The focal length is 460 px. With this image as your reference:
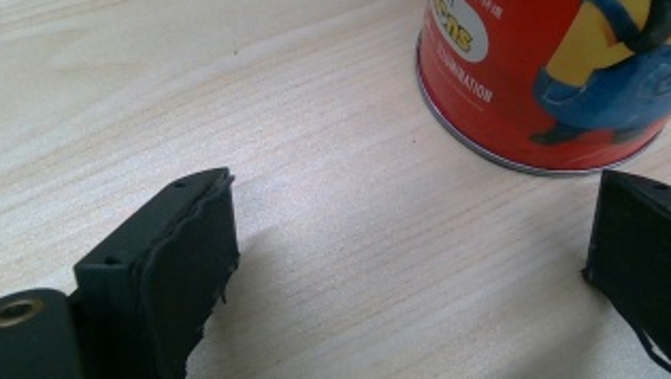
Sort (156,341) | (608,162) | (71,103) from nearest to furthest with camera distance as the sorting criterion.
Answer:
1. (156,341)
2. (608,162)
3. (71,103)

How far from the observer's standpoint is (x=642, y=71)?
0.07 m

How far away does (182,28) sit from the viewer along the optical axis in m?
0.14

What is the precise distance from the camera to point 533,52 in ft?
0.26

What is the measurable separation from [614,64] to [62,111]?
5.09 inches

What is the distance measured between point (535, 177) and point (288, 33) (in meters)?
0.08

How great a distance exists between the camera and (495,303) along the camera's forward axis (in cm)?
9.7

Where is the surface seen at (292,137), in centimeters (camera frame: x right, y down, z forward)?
(-1.1, -1.3, 11.9)

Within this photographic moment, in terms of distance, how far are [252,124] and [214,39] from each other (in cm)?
3.3

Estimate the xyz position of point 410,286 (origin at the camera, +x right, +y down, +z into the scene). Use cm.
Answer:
(1.6, 2.1, 10.0)

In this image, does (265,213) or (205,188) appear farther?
(265,213)

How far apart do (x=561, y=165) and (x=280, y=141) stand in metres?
0.07

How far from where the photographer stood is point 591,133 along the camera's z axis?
0.09 meters

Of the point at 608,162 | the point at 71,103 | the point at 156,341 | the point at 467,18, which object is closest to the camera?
the point at 156,341

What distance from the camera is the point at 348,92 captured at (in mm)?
124

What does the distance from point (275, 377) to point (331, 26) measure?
9.5 centimetres

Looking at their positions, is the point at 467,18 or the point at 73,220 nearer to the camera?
the point at 467,18

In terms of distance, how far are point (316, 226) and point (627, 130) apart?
0.229 feet

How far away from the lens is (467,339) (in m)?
0.09

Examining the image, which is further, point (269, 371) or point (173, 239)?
point (269, 371)

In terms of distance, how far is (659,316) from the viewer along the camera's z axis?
6.9 cm

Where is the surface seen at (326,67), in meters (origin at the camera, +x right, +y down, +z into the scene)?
(-0.002, -0.034, 0.128)

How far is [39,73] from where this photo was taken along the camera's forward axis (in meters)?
0.13
